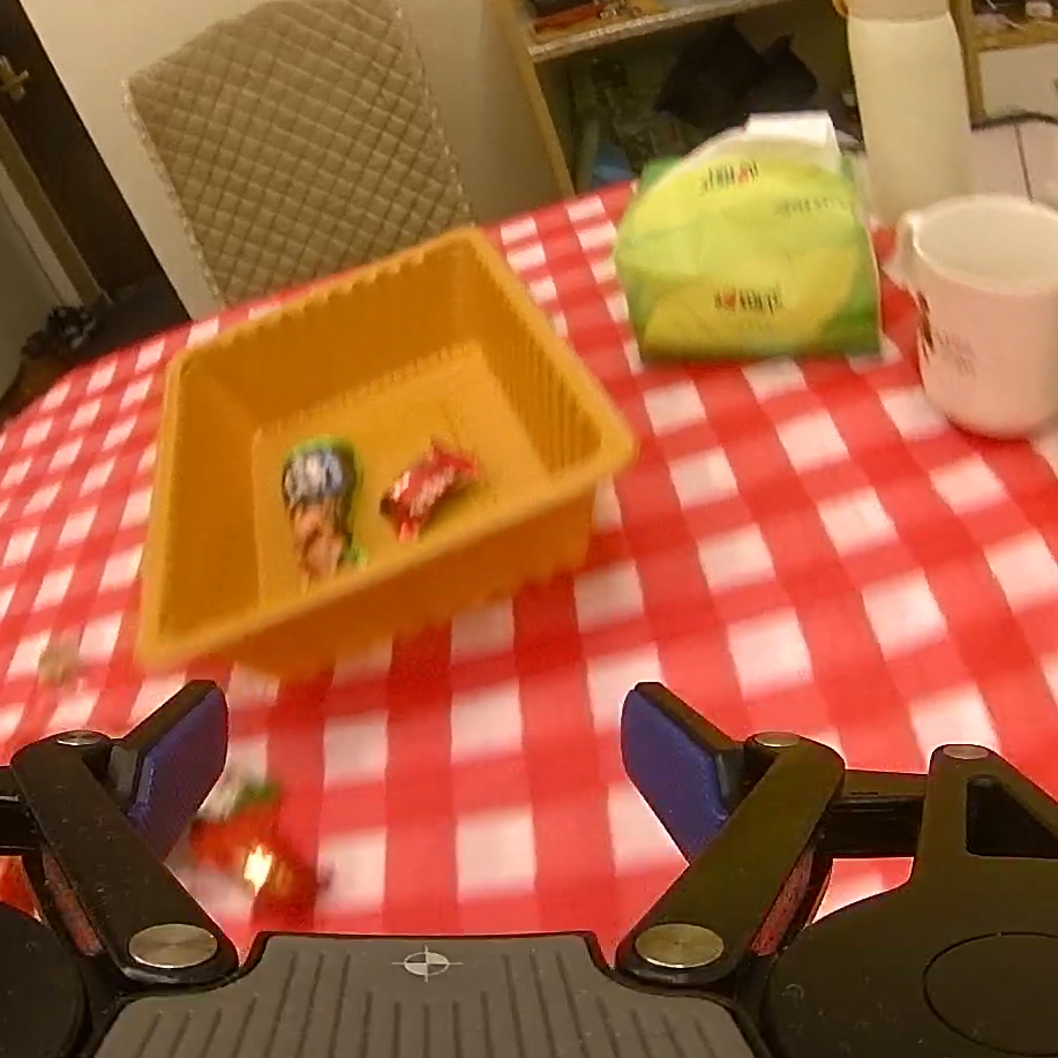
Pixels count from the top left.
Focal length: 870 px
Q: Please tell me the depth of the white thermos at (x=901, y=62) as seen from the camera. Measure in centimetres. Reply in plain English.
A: The white thermos at (x=901, y=62) sits 37.8 cm from the camera.
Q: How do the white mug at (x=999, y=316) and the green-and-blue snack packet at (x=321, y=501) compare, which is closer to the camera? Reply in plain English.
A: Between the white mug at (x=999, y=316) and the green-and-blue snack packet at (x=321, y=501), the lens is nearest to the white mug.
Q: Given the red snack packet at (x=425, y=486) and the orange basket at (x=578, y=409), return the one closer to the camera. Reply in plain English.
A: Between the red snack packet at (x=425, y=486) and the orange basket at (x=578, y=409), the one that comes first in depth is the orange basket.
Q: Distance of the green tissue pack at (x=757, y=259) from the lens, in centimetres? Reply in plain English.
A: The camera sees the green tissue pack at (x=757, y=259) at a depth of 38.8 cm.
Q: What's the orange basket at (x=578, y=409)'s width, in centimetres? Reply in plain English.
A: The real width of the orange basket at (x=578, y=409) is roughly 21.9 cm.
